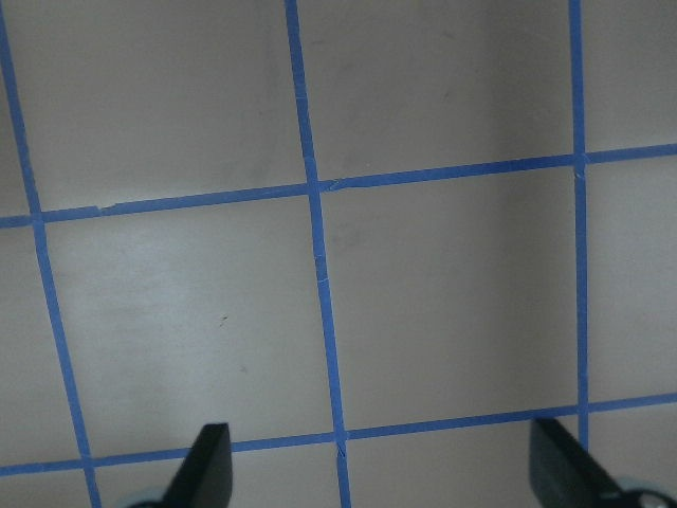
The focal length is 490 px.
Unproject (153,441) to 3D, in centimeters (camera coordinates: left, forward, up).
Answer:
(18.3, 46.8, -18.3)

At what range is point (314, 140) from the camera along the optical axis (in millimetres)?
425

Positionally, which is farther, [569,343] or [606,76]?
[569,343]

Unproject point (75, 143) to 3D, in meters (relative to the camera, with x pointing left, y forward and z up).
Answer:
(0.232, 0.419, 0.092)

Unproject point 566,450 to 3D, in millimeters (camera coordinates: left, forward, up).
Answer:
(-56, 124, -51)

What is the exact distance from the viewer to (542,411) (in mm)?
473

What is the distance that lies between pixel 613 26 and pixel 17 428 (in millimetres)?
652

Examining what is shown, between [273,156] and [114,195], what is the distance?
14.3 cm

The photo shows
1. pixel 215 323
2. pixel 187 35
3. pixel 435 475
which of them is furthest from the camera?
pixel 435 475

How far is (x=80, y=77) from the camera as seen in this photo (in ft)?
1.346

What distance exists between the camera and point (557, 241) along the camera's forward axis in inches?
17.55

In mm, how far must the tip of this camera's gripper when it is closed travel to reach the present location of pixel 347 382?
311

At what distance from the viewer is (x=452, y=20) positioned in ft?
1.349

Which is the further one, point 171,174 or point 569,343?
point 569,343

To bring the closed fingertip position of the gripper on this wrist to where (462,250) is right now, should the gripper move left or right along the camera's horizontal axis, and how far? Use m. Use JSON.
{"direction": "right", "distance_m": 0.096}

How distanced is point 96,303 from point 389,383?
0.919 feet

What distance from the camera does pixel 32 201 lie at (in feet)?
1.399

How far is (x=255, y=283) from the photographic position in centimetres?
44.5

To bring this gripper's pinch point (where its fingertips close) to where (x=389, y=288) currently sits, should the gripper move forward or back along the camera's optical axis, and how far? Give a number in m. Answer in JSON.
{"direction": "forward", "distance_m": 0.289}

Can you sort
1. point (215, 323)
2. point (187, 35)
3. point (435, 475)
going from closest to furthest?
point (187, 35), point (215, 323), point (435, 475)

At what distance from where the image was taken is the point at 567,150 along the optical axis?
43.2 centimetres

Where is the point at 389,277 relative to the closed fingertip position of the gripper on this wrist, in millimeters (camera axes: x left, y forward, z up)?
(-30, 288, 35)

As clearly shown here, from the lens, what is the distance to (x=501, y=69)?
419 mm

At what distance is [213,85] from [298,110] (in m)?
0.075

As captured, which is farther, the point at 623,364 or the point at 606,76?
the point at 623,364

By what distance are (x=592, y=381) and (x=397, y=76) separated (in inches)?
13.41

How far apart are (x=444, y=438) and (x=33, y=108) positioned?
18.78 inches
